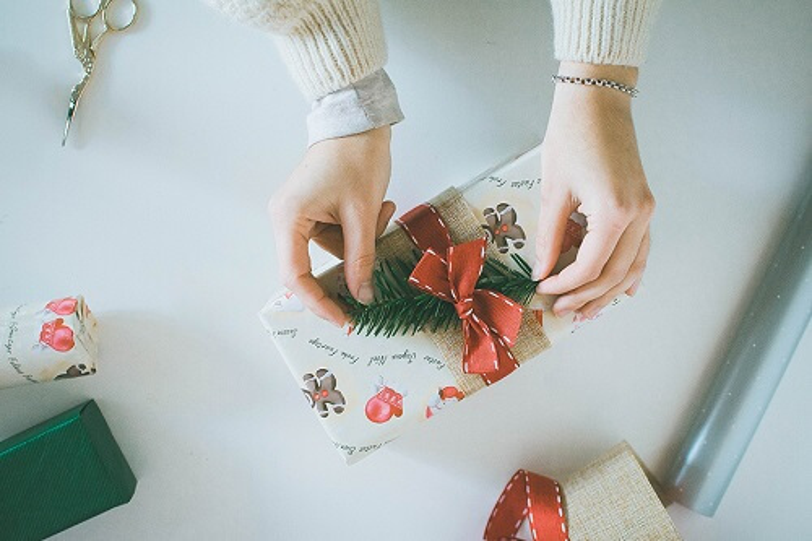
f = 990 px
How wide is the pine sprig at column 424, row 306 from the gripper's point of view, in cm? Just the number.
5.3
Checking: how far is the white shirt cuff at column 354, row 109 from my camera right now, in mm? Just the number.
697
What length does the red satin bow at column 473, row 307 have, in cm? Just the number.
10.0
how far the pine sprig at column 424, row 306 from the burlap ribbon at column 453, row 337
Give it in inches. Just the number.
1.5
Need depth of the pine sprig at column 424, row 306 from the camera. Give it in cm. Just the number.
70.0
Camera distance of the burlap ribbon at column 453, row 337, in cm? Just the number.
72.2
